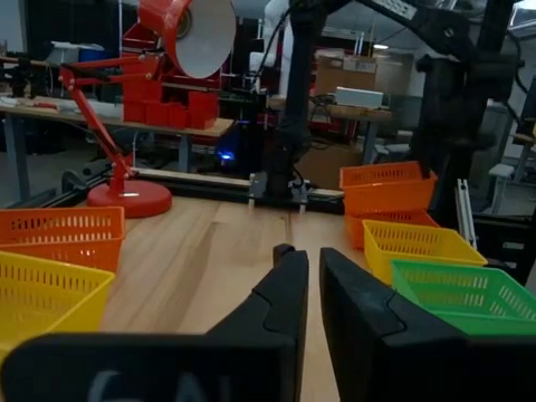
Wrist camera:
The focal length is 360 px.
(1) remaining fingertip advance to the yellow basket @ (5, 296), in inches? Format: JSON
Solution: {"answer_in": 8.4}
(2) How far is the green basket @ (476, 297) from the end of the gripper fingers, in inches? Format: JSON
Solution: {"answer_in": 17.5}
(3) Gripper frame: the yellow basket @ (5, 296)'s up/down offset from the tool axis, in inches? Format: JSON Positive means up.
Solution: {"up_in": -6.2}
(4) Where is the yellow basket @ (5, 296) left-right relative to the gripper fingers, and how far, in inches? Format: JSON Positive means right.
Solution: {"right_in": -11.7}
